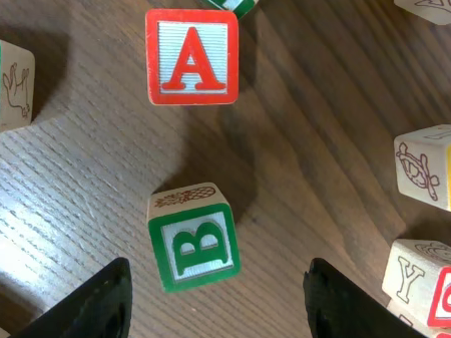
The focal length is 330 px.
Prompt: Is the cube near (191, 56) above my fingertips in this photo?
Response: yes

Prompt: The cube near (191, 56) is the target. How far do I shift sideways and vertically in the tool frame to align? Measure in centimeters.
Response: left 0.7 centimeters, up 5.7 centimeters

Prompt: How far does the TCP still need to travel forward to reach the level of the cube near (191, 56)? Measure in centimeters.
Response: 3.8 centimeters

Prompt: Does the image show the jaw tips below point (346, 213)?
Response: yes

